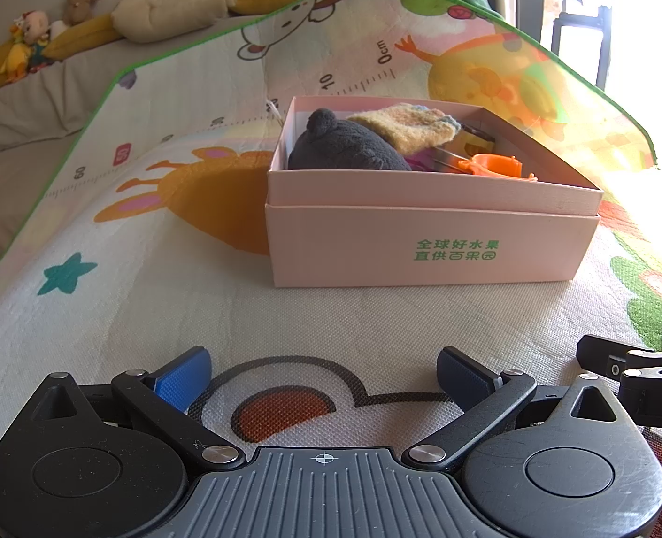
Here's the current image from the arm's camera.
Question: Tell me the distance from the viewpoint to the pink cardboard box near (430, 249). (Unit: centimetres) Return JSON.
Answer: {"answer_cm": 18.2}

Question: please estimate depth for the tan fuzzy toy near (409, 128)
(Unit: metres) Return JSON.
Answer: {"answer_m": 0.234}

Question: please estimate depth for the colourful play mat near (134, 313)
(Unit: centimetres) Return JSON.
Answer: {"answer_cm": 16.9}

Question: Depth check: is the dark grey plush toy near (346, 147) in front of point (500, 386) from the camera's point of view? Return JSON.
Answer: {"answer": false}

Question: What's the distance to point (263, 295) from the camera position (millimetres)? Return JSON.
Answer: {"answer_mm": 192}

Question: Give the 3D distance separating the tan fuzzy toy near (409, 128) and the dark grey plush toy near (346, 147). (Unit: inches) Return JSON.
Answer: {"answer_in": 2.6}

